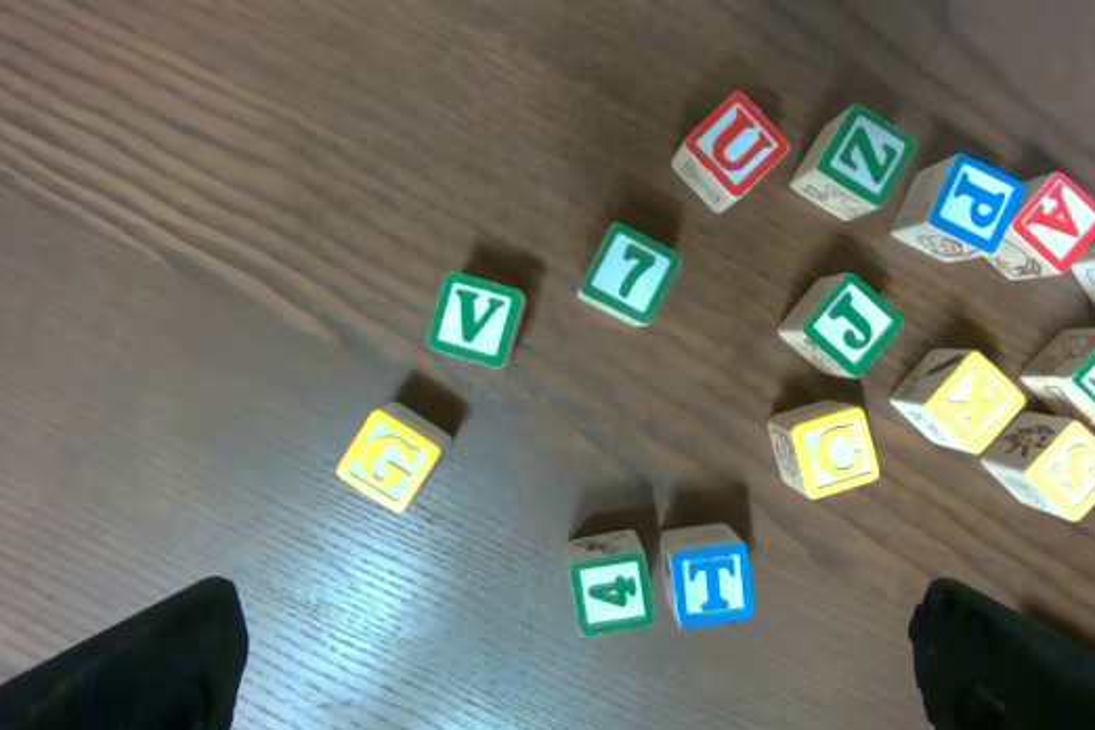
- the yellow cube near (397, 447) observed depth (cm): 25.6
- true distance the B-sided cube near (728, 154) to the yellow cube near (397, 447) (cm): 16.6
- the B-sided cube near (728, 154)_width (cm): 3.7
